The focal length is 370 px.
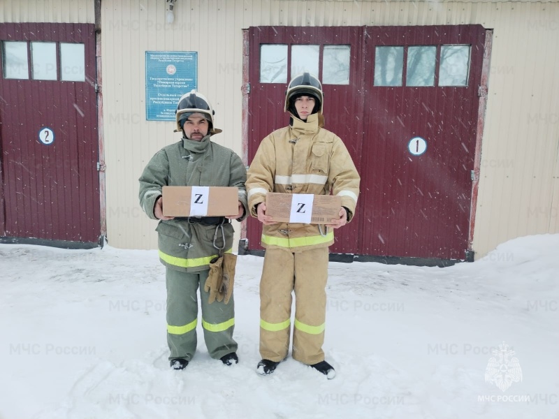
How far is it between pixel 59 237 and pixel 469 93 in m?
6.15

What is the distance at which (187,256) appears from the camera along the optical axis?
98.8 inches

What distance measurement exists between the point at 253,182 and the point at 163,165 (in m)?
0.64

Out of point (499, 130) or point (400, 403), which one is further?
point (499, 130)

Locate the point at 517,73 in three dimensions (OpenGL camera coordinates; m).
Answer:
(3.04, 1.74, -4.68)

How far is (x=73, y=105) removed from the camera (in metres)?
5.23

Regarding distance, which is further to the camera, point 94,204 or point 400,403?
point 94,204

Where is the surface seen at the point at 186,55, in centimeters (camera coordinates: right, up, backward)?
(-126, 208, -495)

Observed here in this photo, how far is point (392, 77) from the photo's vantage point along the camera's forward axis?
15.9 ft

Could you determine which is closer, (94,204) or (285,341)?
(285,341)

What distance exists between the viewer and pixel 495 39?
466 centimetres

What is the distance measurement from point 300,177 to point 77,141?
422 centimetres

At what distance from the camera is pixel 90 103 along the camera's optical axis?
5199 mm

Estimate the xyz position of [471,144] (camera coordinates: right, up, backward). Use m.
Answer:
(2.53, 0.86, -4.83)

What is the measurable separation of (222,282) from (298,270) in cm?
53

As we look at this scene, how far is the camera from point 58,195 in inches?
214

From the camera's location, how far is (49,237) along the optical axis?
554 centimetres

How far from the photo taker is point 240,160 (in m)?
2.74

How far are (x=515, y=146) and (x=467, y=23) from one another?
5.62 ft

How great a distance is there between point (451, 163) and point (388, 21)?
2036 mm

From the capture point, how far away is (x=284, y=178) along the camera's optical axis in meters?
2.53
